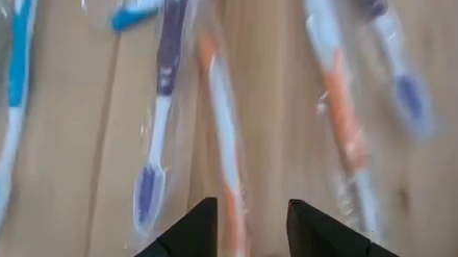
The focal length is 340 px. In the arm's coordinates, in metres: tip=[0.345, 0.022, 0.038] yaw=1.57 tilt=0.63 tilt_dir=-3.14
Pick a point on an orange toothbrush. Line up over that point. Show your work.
Orange toothbrush: at (224, 143)
Where the gripper would land: (245, 223)
Offset right in the picture ≈ -0.010 m
Offset up in the picture ≈ 0.038 m
Picture right, in the arm's axes = (cos(yaw), sin(yaw)) = (cos(1.57), sin(1.57)) = (0.001, 1.000)
Picture up, in the arm's axes = (-sin(yaw), cos(yaw)) = (-1.000, 0.001)
Move = offset right * picture right + offset up * picture up = -0.010 * (0.001, 1.000) + 0.038 * (-1.000, 0.001) = (-0.038, -0.010) m
Target = tip + move = (0.345, 0.022) + (-0.038, -0.010) = (0.307, 0.012) m
Length of the move = sqrt((-0.038)^2 + (-0.010)^2) = 0.039 m
Lined up already (within 0.02 m)? 0.039 >= 0.02, so no
